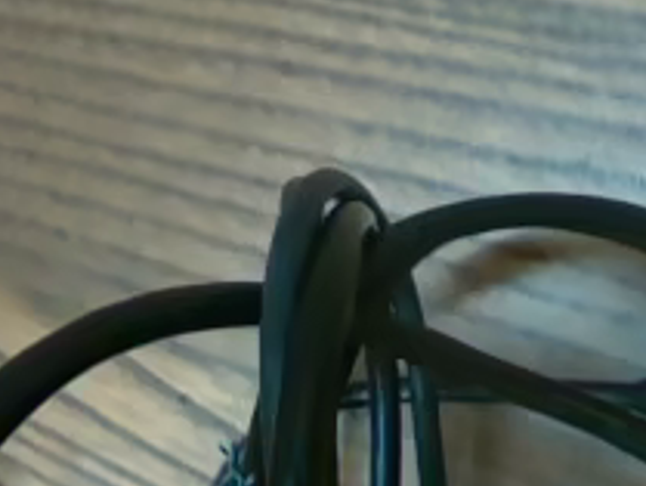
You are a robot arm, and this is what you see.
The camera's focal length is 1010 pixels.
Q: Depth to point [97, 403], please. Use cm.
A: 20.1 centimetres
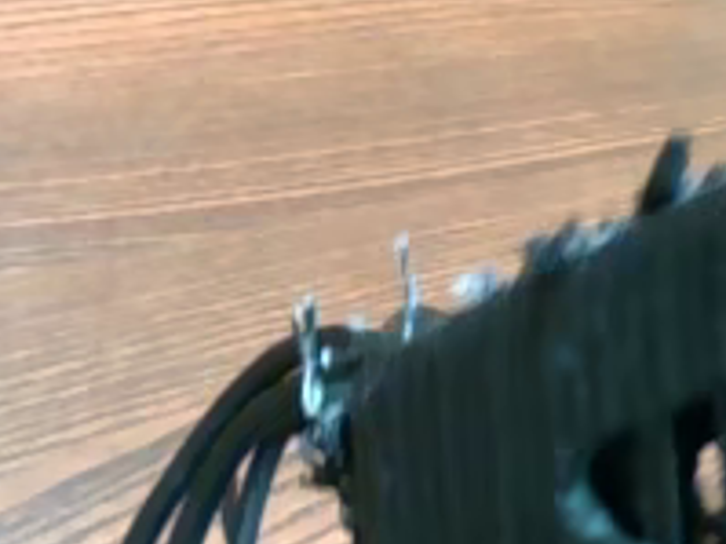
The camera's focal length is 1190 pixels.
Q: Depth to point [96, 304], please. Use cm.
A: 43.8 centimetres
